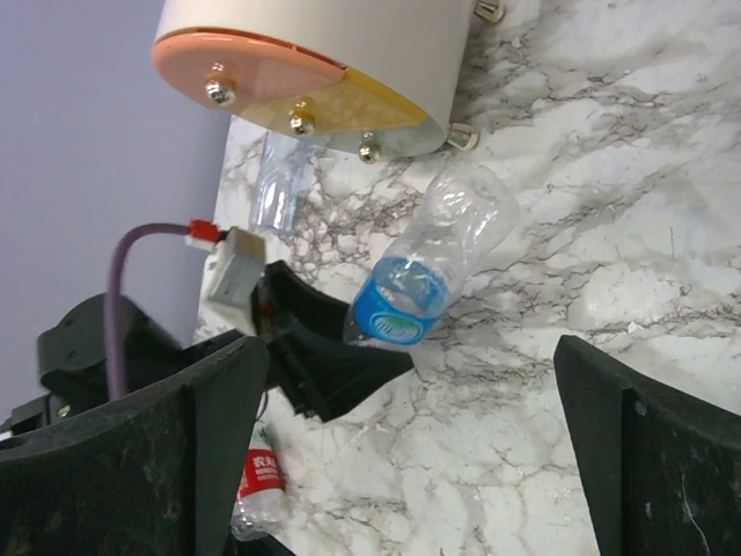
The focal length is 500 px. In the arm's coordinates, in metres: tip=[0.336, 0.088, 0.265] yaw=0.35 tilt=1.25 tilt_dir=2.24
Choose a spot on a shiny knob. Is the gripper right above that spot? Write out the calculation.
Shiny knob: pixel (220, 93)
Where the gripper would land: (679, 376)
Offset right in the picture ≈ -0.231 m
Offset up in the picture ≈ 0.211 m
Picture right, in the arm's axes = (cos(yaw), sin(yaw)) = (cos(0.35), sin(0.35)) = (0.939, 0.343)
Picture up, in the arm's axes = (-sin(yaw), cos(yaw)) = (-0.343, 0.939)
Move = offset right × picture right + offset up × picture up = -0.231 × (0.939, 0.343) + 0.211 × (-0.343, 0.939) = (-0.289, 0.119) m
Target = tip + move = (0.336, 0.088) + (-0.289, 0.119) = (0.047, 0.207) m
Length of the move = √((-0.289)² + 0.119²) = 0.313 m
Lined up (within 0.02 m)? 0.313 ≥ 0.02, so no
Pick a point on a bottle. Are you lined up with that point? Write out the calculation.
Bottle: pixel (442, 261)
Where the gripper would land: (679, 376)
Offset right in the picture ≈ -0.112 m
Offset up in the picture ≈ 0.079 m
Picture right, in the arm's axes = (cos(yaw), sin(yaw)) = (cos(0.35), sin(0.35)) = (0.939, 0.343)
Picture up, in the arm's axes = (-sin(yaw), cos(yaw)) = (-0.343, 0.939)
Move = offset right × picture right + offset up × picture up = -0.112 × (0.939, 0.343) + 0.079 × (-0.343, 0.939) = (-0.132, 0.036) m
Target = tip + move = (0.336, 0.088) + (-0.132, 0.036) = (0.204, 0.124) m
Length of the move = √((-0.132)² + 0.036²) = 0.137 m
Lined up (within 0.02 m)? 0.137 ≥ 0.02, so no
